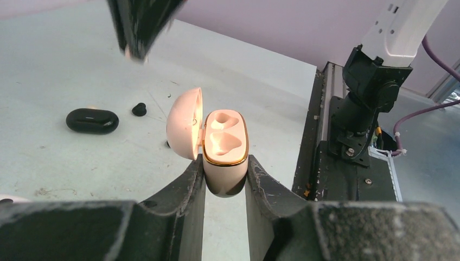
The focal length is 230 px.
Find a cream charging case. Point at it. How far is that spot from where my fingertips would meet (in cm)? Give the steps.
Where the fingertips would meet: pixel (227, 158), depth ~ 14.9 cm
Cream charging case: pixel (221, 137), depth ~ 11.3 cm
Forward = object depth - fingertip depth = 11.3 - 14.9 = -3.6 cm
Right of the fingertips ~ -0.3 cm
Down from the fingertips ~ -1.5 cm
Total distance = sqrt(forward**2 + right**2 + down**2) = sqrt((-3.6)**2 + (-0.3)**2 + (-1.5)**2) = 3.9 cm
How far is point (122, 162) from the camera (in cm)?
30.6
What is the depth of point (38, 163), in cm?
28.2
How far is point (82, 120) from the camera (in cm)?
31.8
